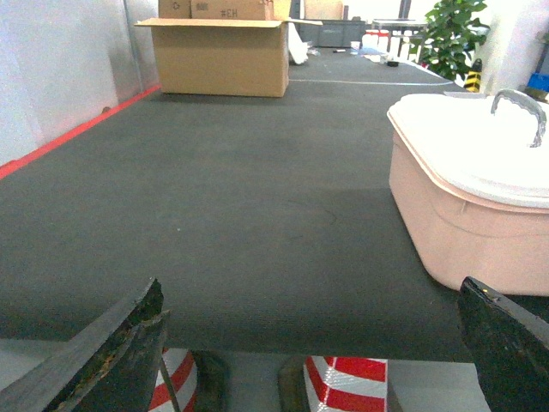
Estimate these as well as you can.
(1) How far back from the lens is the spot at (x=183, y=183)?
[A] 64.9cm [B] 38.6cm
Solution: [A]
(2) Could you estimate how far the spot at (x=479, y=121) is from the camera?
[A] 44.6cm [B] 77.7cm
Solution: [A]
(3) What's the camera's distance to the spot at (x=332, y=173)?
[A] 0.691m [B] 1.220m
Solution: [A]
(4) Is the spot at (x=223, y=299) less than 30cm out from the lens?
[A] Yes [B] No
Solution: [B]
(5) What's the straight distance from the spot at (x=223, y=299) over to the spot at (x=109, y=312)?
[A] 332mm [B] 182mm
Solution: [A]
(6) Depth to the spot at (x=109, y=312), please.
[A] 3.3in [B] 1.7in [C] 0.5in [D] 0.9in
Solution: [A]
